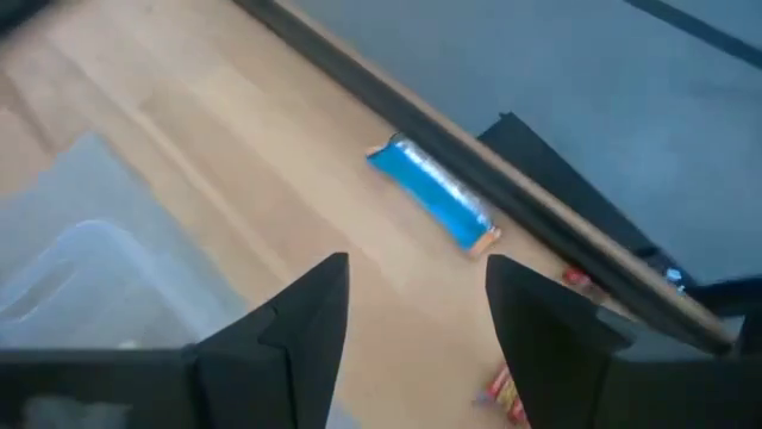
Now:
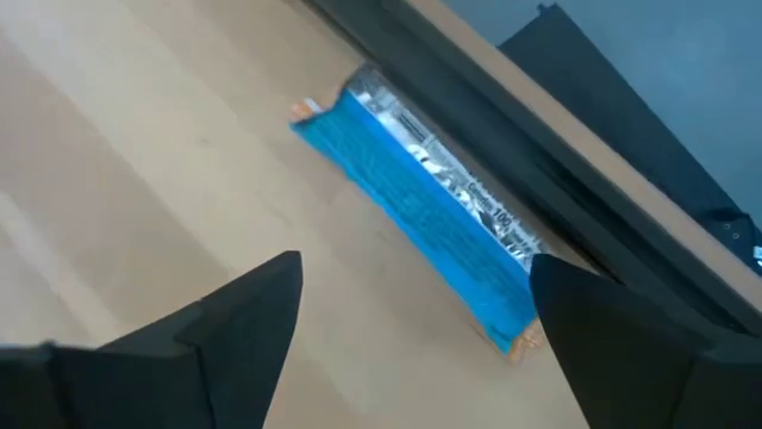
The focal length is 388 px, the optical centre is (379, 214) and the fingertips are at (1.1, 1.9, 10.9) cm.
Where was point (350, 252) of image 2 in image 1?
[392, 214]
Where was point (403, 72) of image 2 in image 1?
[416, 134]
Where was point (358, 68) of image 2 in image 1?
[396, 132]
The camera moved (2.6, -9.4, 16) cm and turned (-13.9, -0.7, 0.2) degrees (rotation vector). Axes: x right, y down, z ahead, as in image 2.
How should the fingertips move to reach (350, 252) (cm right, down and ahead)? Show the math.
Same point in image 1: (392, 214)
Lens distortion: small
With the camera's turn undone = (392, 214) rotated by (13.9, 0.7, -0.2) degrees = (397, 118)
Disparity in y = 118 - 252 = -134 px
Pixels from centre = 118 - 214 = -96 px
Depth = (focal length * move down - pixels from centre * move ahead) / disparity = (388 * (-9.4) - (-96) * 16) / (-134) = (-3647.2 - (-1536)) / (-134) = -2111.2 / (-134) = 15.8 cm
Right of the camera = (x - centre x) * depth / focal length = (350 - 379) * 15.8 / 388 = -1.2 cm
Down from the camera = (y - centre y) * depth / focal length = (252 - 214) * 15.8 / 388 = 1.5 cm
From the fingertips = (right, down, depth) - fingertips = (-1.2, 1.5, 15.8) - (1.1, 1.9, 10.9) = (-2.3, -0.4, 4.9) cm
If I closed now, would that point be between the fingertips? no
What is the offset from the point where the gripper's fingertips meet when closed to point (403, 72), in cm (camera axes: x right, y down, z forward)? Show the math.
Same point in image 1: (416, 134)
Lens distortion: small
With the camera's turn undone = (416, 134) rotated by (13.9, 0.7, -0.2) degrees = (424, 28)
Disparity in y = 28 - 72 = -44 px
Pixels from centre = 28 - 214 = -186 px
Depth = (focal length * move down - pixels from centre * move ahead) / disparity = (388 * (-9.4) - (-186) * 16) / (-44) = (-3647.2 - (-2976)) / (-44) = -671.2 / (-44) = 15.3 cm
Right of the camera = (x - centre x) * depth / focal length = (403 - 379) * 15.3 / 388 = 0.9 cm
Down from the camera = (y - centre y) * depth / focal length = (72 - 214) * 15.3 / 388 = -5.6 cm
From the fingertips = (right, down, depth) - fingertips = (0.9, -5.6, 15.3) - (1.1, 1.9, 10.9) = (-0.2, -7.5, 4.4) cm
If I closed now, would that point be between the fingertips? no
